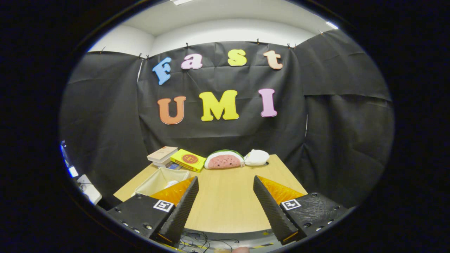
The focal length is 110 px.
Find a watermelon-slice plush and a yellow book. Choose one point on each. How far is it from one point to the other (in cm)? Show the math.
Watermelon-slice plush: pixel (225, 158), depth ≈ 79.5 cm
Yellow book: pixel (183, 157), depth ≈ 81.1 cm
Gap in the image plane ≈ 33.0 cm
Depth gap = 81.1 - 79.5 = 1.6 cm
Total distance = √(gap in the image plane² + depth gap²) = √(33.0² + 1.6²) = 33.0 cm
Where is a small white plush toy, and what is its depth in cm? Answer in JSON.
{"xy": [257, 157], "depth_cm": 78.0}
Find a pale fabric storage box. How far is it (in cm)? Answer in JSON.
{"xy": [164, 175], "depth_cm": 53.4}
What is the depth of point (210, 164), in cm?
78.9
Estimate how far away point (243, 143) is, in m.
1.084
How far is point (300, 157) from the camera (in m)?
1.081
